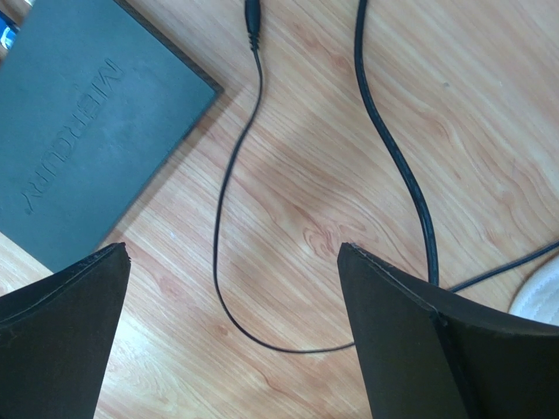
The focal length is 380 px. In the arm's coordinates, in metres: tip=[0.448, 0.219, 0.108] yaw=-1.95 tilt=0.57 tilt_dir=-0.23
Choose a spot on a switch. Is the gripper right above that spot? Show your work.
Switch: pixel (75, 122)
Where the gripper would land: (247, 191)
Gap right in the picture: about -0.092 m
Gap up in the picture: about 0.044 m
Picture right, in the arm's axes = (cos(yaw), sin(yaw)) = (cos(-1.95), sin(-1.95)) = (-0.370, -0.929)
Picture up, in the arm's axes = (-sin(yaw), cos(yaw)) = (0.929, -0.370)
Move = gap right * picture right + gap up * picture up = -0.092 * (-0.370, -0.929) + 0.044 * (0.929, -0.370) = (0.075, 0.069) m
New position = tip + move = (0.448, 0.219) + (0.075, 0.069) = (0.523, 0.288) m
Length of the move = sqrt(0.075^2 + 0.069^2) = 0.102 m
Lined up (within 0.02 m)? 0.102 >= 0.02, so no
